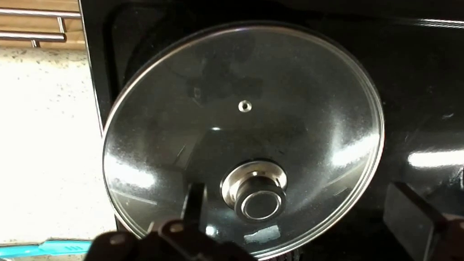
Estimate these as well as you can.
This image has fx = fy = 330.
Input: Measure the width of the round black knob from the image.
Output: 4 cm
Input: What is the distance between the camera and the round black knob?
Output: 28 cm
